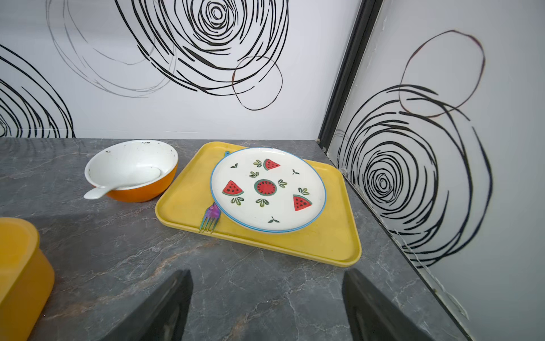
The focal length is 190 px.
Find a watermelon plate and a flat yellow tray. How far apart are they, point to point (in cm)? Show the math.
Watermelon plate: pixel (266, 189), depth ≈ 34.5 cm
Flat yellow tray: pixel (330, 245), depth ≈ 28.3 cm
Gap in the image plane ≈ 11.9 cm
Depth gap = 34.5 − 28.3 = 6.2 cm
Distance = √(gap in the image plane² + depth gap²) = √(11.9² + 6.2²) = 13.4 cm
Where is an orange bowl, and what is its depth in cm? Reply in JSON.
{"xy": [126, 157], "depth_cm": 31.5}
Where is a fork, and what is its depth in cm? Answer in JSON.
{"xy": [210, 218], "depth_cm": 28.8}
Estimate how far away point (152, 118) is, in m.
0.44
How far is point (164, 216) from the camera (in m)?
0.28
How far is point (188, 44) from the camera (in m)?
0.39
